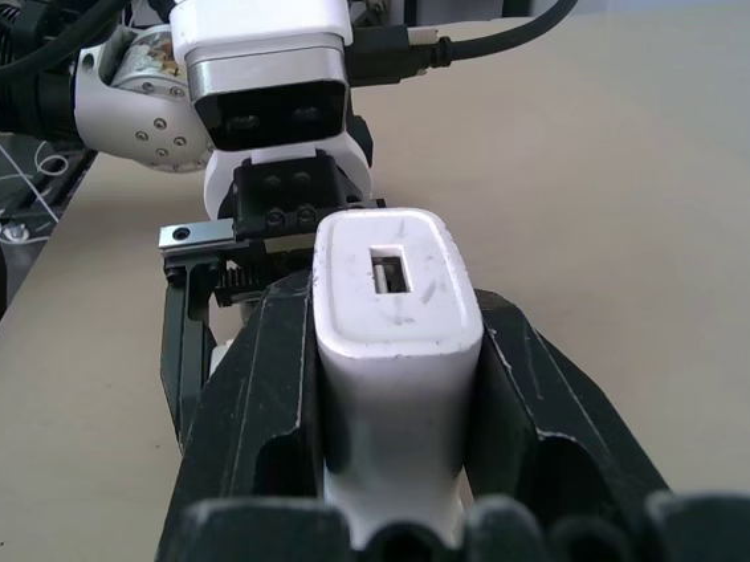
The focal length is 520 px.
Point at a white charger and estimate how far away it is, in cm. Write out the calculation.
Position in the image: (399, 322)
Opposite edges: (326, 382), (473, 374)
Apparent size = √((473 - 326)² + (382 - 374)²) = 147 px
Physical size ≈ 2.0 cm
Depth = focal length · physical size / apparent size = 520 · 2.0 / 147 = 7.1 cm
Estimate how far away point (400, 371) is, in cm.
6.7
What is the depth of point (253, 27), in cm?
13.4
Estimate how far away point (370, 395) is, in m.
0.07
